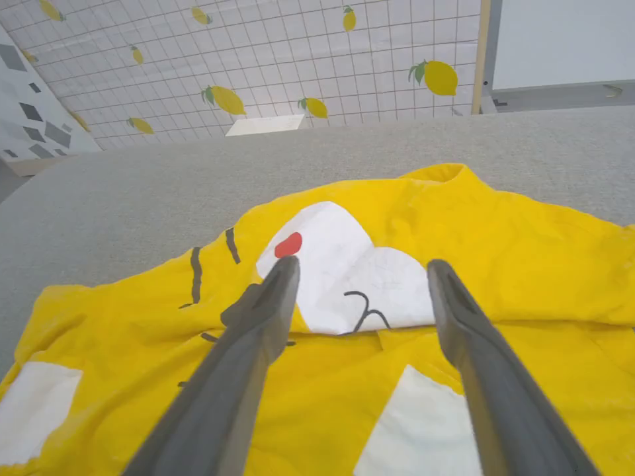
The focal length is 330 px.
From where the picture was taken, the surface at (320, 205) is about 0.256 meters away.
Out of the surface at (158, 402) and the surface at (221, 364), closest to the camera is the surface at (221, 364).
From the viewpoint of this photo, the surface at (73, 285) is 0.286 meters away.
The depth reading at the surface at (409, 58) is 0.762 meters.
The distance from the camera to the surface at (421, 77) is 0.787 meters.
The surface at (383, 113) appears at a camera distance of 0.883 meters.
